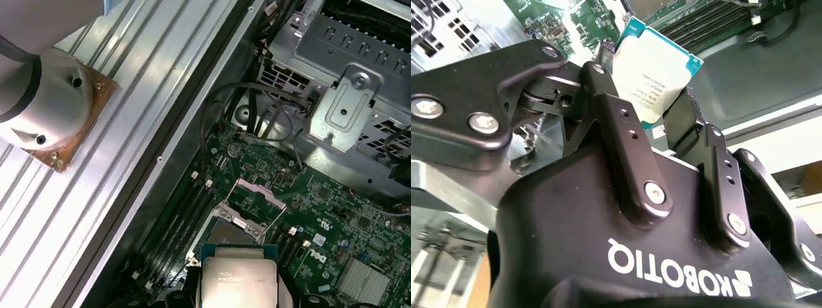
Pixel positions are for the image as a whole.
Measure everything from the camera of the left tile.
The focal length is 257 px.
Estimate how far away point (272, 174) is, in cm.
32.9
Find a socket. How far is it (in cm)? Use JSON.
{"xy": [228, 232], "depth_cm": 32.1}
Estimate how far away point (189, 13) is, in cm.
39.7
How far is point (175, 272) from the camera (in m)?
0.322
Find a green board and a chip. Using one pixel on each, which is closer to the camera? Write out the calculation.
Green board: pixel (334, 218), depth ~ 31.5 cm
Chip: pixel (239, 279), depth ~ 14.7 cm
Depths: 14.7 < 31.5
Answer: chip
